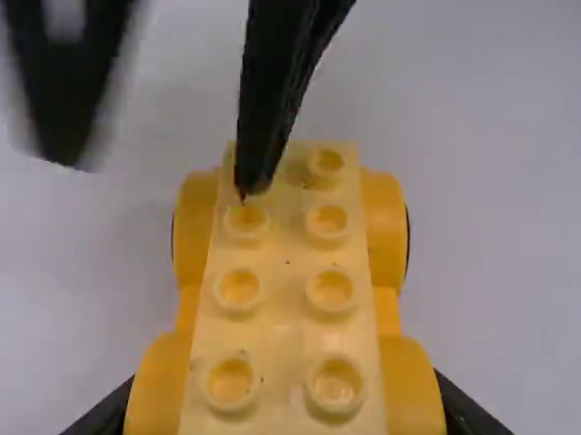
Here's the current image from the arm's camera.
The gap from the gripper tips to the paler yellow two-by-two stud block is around 35 millimeters.
